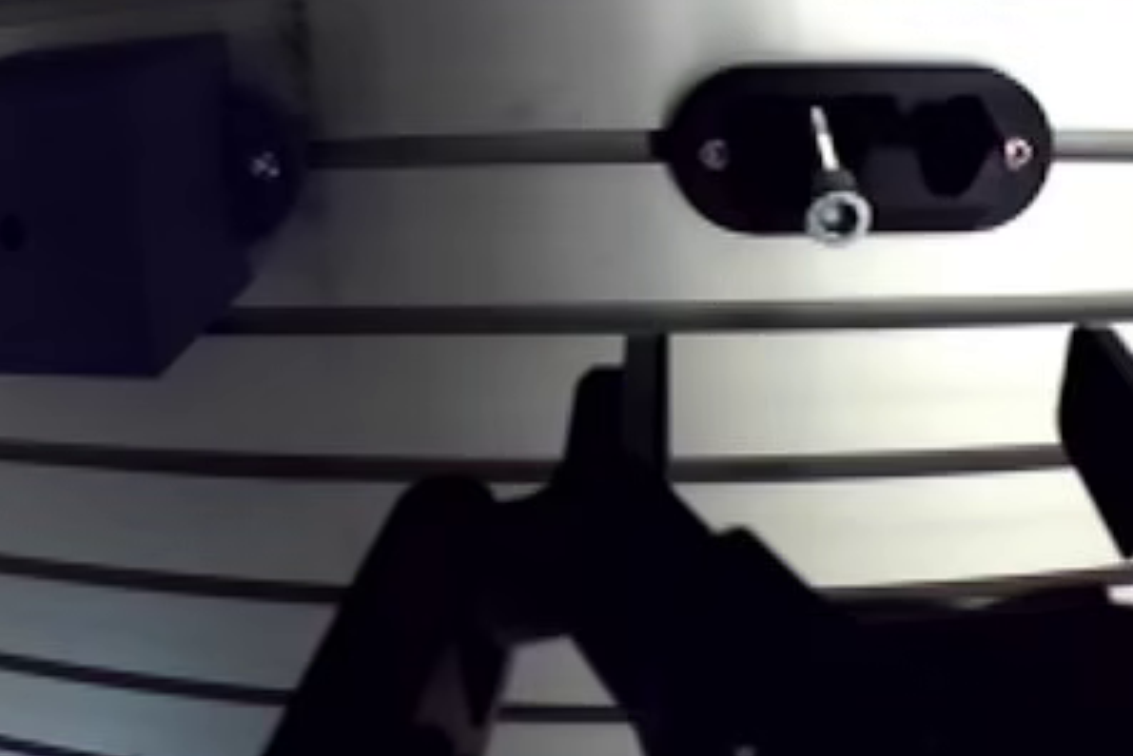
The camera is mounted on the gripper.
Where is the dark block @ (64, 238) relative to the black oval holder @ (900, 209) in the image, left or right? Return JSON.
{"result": "left"}
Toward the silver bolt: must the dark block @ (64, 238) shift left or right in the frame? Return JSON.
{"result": "right"}
